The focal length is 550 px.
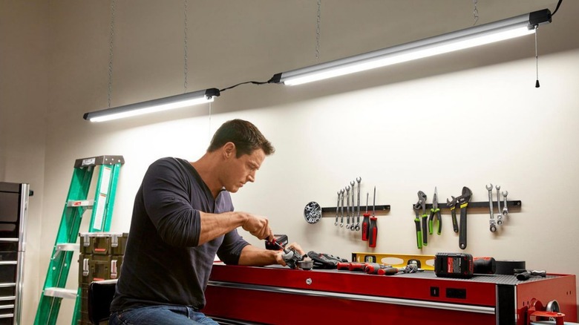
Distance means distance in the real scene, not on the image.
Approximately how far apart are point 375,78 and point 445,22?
558 millimetres

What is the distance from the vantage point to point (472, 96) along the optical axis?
3.22m

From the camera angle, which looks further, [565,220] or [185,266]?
[565,220]

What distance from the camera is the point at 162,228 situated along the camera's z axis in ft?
6.57

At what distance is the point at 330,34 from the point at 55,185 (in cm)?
343

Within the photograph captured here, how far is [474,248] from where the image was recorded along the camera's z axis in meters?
3.11

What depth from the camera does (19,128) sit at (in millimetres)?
5605

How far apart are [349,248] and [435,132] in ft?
3.06

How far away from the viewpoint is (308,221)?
12.4ft

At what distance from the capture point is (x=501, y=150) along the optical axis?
309cm

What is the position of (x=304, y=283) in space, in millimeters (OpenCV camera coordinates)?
(71, 570, 2574)

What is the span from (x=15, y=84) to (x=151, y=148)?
183cm

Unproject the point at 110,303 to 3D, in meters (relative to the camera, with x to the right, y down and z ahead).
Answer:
(-0.80, 0.63, 2.43)

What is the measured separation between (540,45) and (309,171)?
66.0 inches

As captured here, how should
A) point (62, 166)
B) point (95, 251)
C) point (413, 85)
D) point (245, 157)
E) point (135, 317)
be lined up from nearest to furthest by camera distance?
point (135, 317)
point (245, 157)
point (413, 85)
point (95, 251)
point (62, 166)

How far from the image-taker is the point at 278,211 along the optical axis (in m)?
4.05

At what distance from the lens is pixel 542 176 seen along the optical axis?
9.67 feet

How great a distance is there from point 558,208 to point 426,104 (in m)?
0.97

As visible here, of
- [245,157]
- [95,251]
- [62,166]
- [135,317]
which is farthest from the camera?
[62,166]

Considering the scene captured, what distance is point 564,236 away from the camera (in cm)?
285

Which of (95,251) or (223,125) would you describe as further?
(95,251)

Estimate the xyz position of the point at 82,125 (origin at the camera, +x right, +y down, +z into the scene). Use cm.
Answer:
(-209, -38, 555)
